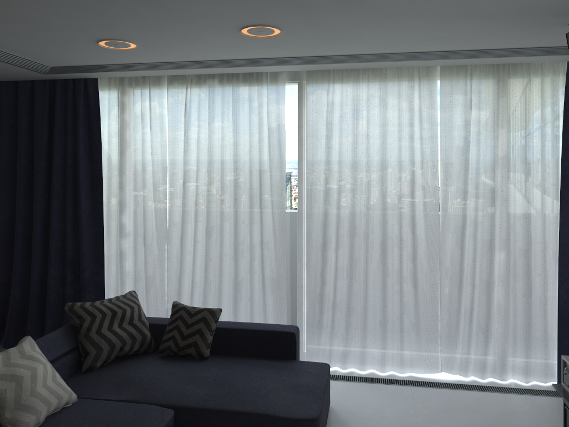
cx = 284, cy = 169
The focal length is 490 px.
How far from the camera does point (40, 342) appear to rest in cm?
317

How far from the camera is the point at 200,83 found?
4.45 meters

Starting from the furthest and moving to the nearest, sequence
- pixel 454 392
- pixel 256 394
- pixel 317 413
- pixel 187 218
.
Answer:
pixel 187 218 → pixel 454 392 → pixel 256 394 → pixel 317 413

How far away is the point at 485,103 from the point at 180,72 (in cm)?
257

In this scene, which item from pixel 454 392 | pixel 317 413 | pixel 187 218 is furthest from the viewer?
pixel 187 218

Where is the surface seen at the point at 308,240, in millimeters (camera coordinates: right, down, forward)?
(203, 609, 4222)

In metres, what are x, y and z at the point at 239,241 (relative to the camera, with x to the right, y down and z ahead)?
(-0.40, 0.64, 4.37)

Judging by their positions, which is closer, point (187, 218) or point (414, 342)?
point (414, 342)

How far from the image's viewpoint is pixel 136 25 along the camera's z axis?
114 inches

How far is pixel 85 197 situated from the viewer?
4.57m

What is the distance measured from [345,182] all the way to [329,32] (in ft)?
5.05

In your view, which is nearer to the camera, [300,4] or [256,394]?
[300,4]

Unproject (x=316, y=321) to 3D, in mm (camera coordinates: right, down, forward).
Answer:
(274, 1305, 4216)

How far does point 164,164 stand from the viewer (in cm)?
451

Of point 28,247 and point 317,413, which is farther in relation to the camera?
point 28,247

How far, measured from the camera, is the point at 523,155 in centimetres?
391

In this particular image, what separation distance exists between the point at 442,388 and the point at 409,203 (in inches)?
57.5

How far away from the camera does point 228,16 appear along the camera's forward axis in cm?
273

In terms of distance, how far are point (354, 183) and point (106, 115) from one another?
2.42 meters

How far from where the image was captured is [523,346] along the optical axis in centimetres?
391

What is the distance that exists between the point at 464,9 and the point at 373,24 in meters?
0.51

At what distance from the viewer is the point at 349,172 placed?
13.7ft

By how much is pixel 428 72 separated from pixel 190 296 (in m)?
2.85
